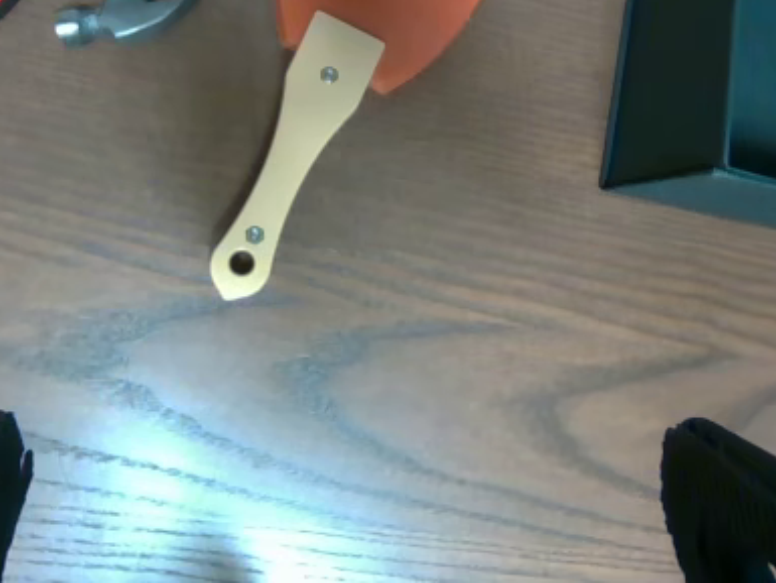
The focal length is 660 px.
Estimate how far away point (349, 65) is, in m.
0.282
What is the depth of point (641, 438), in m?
0.308
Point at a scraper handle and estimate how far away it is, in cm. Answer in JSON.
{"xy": [337, 55], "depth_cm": 28.1}
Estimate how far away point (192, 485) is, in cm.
27.7
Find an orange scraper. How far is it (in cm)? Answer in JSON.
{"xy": [377, 5], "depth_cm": 29.3}
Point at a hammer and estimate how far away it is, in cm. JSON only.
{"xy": [132, 17], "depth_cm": 27.3}
